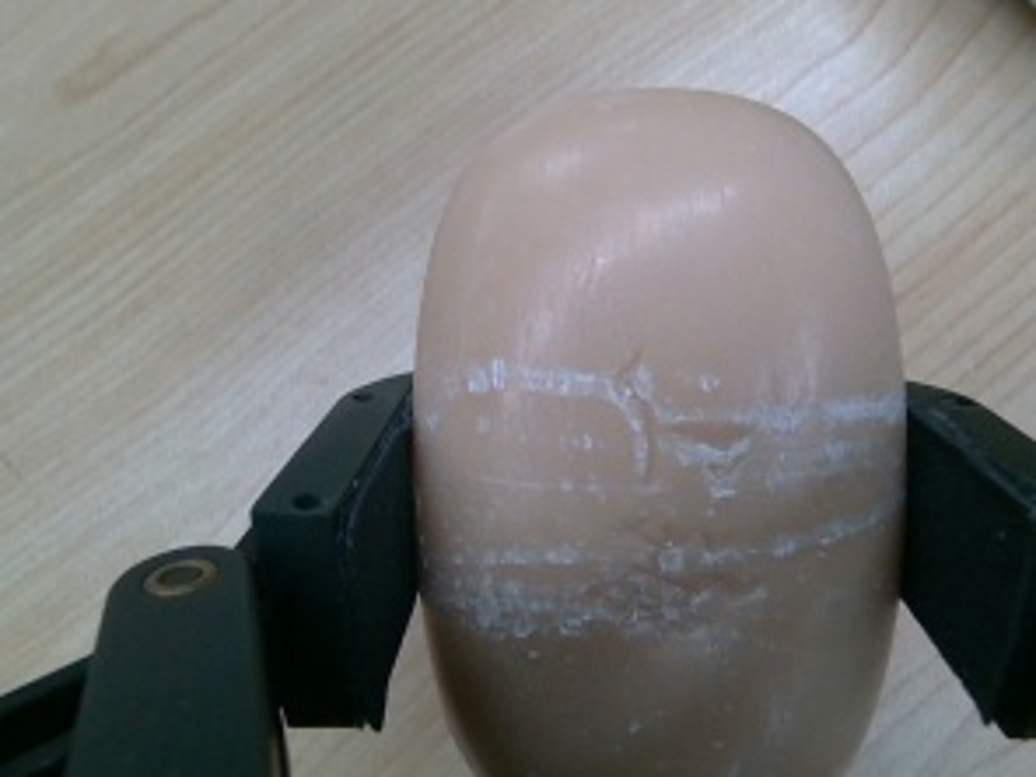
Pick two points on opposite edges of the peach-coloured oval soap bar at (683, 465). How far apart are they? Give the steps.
True span ≈ 5.2 cm
Endpoints: (418, 465), (901, 465)
Apparent span = 901 − 418 = 483 px
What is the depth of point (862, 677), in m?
0.083
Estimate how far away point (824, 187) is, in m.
0.082
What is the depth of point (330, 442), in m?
0.081
